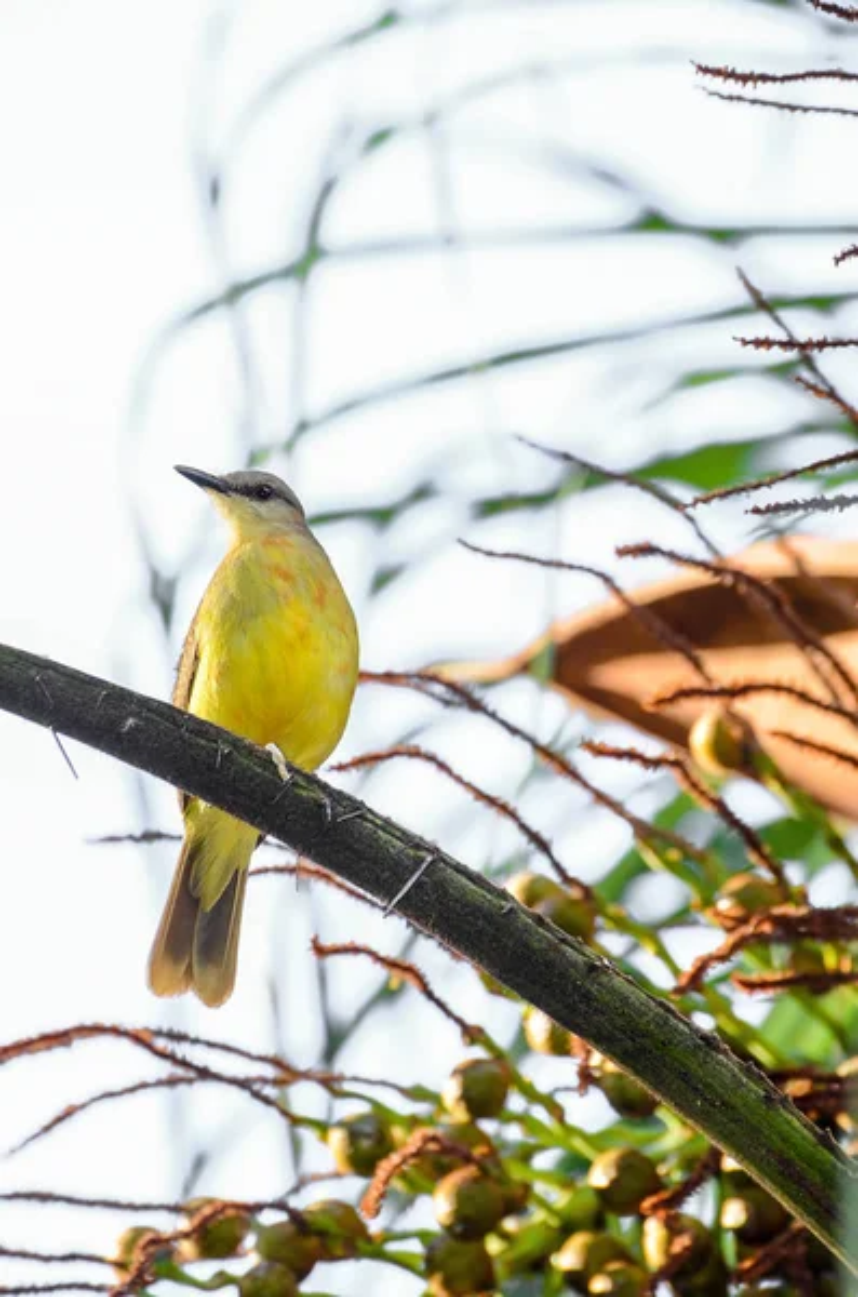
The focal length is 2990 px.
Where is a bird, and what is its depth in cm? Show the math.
Location: (251, 694)
Opposite edges: (199, 997), (290, 491)
Span in the image = sqrt((290 - 199)**2 + (997 - 491)**2) = 514 px
Physical span ~ 18.5 cm
Depth = focal length * physical span / span in the image = 2990 * 18.5 / 514 = 107.6 cm
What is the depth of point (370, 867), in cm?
68.6
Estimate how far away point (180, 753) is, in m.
0.687
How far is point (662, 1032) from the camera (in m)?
0.680
